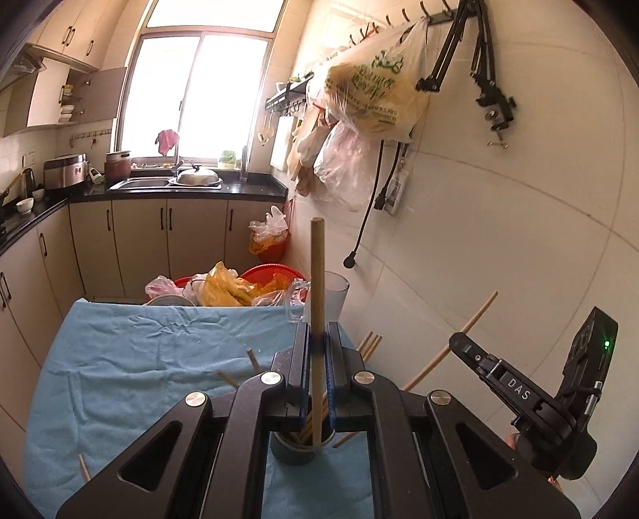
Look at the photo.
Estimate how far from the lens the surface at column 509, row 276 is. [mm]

Estimated at 315 millimeters.

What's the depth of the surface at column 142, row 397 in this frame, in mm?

Close to 290 millimeters.

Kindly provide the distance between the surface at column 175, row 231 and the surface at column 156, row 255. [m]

Roughly 0.201 meters in a straight line.

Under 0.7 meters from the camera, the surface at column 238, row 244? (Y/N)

N

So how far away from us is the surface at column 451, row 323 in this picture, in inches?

Approximately 16.8 inches.

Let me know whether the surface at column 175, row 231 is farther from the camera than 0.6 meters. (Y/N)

Y

